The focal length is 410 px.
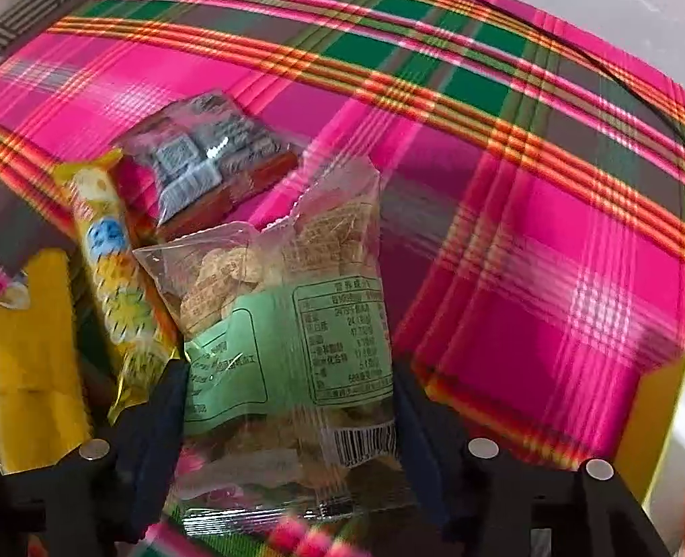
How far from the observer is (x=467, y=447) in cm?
8.1

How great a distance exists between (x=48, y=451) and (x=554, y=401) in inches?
6.79

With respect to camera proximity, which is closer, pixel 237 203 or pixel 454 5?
pixel 237 203

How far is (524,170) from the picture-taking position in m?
0.18

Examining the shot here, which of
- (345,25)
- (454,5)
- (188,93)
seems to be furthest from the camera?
(454,5)

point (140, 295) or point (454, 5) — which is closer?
point (140, 295)

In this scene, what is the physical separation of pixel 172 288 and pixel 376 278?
6.0 cm

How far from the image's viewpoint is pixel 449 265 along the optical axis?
161 mm

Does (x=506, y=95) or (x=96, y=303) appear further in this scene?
(x=506, y=95)

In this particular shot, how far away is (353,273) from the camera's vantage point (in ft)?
0.35

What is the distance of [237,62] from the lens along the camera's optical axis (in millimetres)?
222

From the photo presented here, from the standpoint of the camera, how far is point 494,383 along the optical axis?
0.459ft

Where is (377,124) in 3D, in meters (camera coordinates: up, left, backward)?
(0.076, -0.019, -0.196)

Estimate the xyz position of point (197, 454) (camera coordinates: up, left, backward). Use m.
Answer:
(-0.047, 0.037, -0.097)

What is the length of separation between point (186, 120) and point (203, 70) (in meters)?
0.08

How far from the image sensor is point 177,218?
0.497 ft

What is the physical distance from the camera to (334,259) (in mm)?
109

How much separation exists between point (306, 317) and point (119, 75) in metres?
0.23

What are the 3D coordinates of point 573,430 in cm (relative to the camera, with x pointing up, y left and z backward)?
(-5.7, -8.9, -13.1)

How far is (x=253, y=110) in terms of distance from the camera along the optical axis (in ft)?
0.66

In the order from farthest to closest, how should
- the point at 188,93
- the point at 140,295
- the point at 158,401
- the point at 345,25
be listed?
1. the point at 345,25
2. the point at 188,93
3. the point at 140,295
4. the point at 158,401

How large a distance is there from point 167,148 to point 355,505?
147mm

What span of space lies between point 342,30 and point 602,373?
0.809 ft
